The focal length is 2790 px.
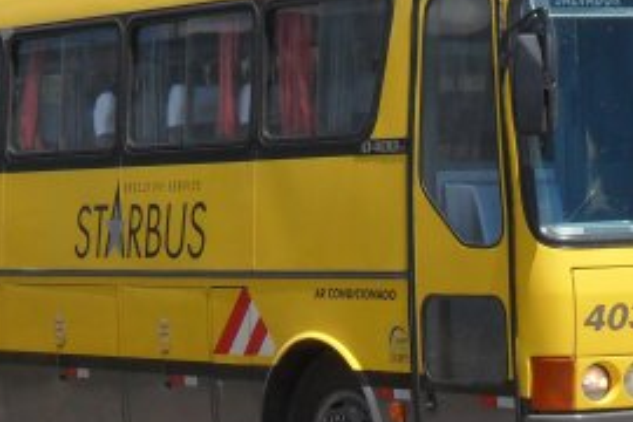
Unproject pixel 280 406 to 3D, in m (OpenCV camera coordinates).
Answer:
(-0.20, 1.05, 15.06)

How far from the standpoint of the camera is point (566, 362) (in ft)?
42.2

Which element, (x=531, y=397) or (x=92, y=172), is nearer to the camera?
(x=531, y=397)

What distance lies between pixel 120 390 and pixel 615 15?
450cm

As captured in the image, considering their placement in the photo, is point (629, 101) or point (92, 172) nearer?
point (629, 101)

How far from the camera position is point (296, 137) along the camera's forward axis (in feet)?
48.8

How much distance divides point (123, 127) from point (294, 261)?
6.89 feet

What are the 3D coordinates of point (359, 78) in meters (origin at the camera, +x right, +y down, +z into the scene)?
(0.22, -0.68, 14.40)

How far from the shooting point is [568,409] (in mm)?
12863

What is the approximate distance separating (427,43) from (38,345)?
4470mm

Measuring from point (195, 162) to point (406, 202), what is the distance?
219cm

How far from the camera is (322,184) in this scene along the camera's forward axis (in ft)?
48.0

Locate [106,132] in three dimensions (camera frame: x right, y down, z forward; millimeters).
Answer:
(-1255, -470, 16694)

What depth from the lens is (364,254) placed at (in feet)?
46.6

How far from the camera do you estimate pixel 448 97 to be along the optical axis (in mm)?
13713

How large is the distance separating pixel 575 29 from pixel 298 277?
2.33 metres

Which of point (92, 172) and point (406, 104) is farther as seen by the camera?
point (92, 172)

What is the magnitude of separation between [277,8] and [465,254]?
234 centimetres

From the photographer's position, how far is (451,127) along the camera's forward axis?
44.9 ft

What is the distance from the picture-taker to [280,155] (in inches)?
590

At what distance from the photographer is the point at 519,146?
516 inches
